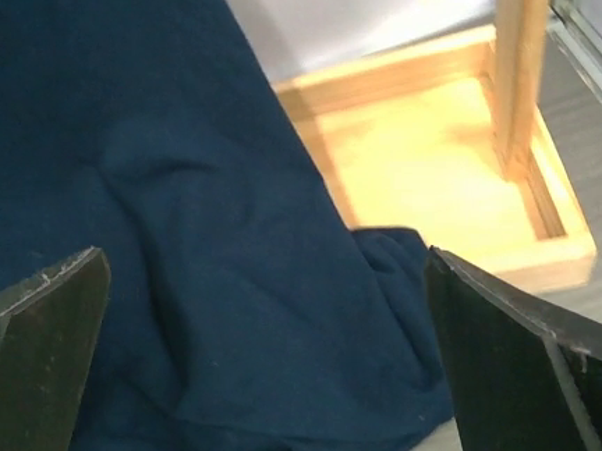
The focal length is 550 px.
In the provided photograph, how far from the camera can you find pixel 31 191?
29.6cm

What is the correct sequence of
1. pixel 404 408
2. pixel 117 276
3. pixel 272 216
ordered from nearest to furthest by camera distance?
pixel 117 276 → pixel 404 408 → pixel 272 216

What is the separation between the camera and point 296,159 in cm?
41.1

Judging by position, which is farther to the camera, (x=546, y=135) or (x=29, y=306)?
(x=546, y=135)

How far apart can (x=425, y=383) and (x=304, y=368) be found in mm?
77

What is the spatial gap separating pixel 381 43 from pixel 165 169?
35.0cm

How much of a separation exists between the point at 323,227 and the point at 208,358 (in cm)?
11.9

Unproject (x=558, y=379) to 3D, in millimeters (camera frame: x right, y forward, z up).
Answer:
(38, 83, -23)

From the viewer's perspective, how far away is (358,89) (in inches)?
21.13

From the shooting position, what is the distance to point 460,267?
5.02 inches

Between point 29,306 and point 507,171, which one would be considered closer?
point 29,306

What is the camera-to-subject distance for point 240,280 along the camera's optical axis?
36.6 cm

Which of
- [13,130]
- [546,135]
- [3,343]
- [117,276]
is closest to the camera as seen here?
[3,343]

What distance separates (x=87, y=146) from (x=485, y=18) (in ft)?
1.50

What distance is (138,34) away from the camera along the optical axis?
0.35 meters

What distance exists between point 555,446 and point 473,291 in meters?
0.04

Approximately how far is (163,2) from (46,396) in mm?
306

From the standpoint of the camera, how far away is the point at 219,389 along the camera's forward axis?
14.43 inches

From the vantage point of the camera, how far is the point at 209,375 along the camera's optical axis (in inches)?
14.42

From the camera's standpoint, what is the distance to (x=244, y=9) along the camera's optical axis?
551 millimetres

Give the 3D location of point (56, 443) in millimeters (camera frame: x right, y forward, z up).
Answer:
(-52, 116, -47)

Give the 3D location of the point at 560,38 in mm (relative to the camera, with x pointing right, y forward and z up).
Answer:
(264, 557, 191)

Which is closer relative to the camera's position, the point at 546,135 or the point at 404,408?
the point at 404,408
